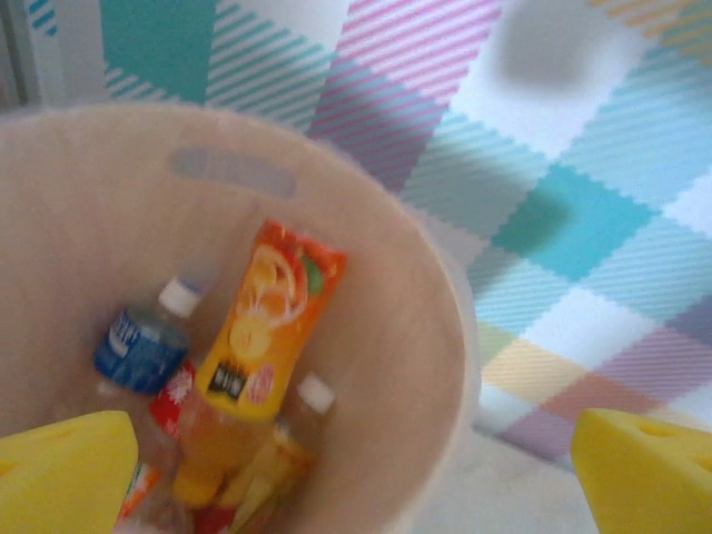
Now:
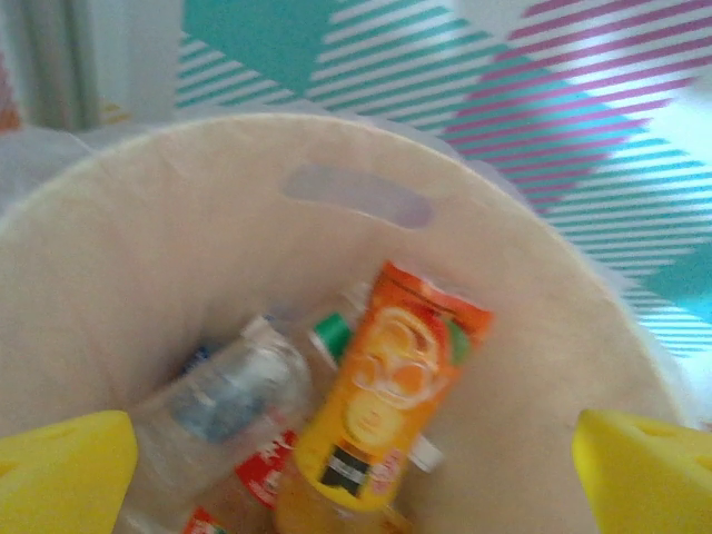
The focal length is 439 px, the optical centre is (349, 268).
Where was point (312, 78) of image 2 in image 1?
[207, 91]
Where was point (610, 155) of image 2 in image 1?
[432, 133]
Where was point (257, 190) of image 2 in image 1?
[146, 165]
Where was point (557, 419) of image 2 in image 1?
[396, 334]
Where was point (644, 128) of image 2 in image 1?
[449, 109]
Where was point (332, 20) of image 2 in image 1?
[213, 44]
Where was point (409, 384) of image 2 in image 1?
[274, 308]
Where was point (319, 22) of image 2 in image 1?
[204, 46]
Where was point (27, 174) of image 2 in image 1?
out of view
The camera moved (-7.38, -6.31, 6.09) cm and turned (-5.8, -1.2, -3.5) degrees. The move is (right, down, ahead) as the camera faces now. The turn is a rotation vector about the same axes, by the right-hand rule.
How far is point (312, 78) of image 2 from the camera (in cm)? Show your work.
Same point in image 1: (207, 91)
Lens distortion: small
Without the rotation = (207, 91) rotated by (5.8, 1.2, 3.5) degrees = (223, 30)
Parallax in x = 223 - 312 = -89 px
Pixels from centre = 223 - 349 = -126 px
Depth = (focal length * move right - pixels from centre * move ahead) / parallax = (439 * (-7.38) - (-126) * 6.09) / (-89) = (-3239.82 - (-767.34)) / (-89) = -2472.48 / (-89) = 27.8 cm
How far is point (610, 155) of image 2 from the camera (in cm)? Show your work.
Same point in image 1: (432, 133)
Lens distortion: small
Without the rotation = (432, 133) rotated by (5.8, 1.2, 3.5) degrees = (455, 88)
Parallax in x = 455 - 610 = -155 px
Pixels from centre = 455 - 349 = 106 px
Depth = (focal length * move right - pixels from centre * move ahead) / parallax = (439 * (-7.38) - 106 * 6.09) / (-155) = (-3239.82 - 645.54) / (-155) = -3885.36 / (-155) = 25.1 cm
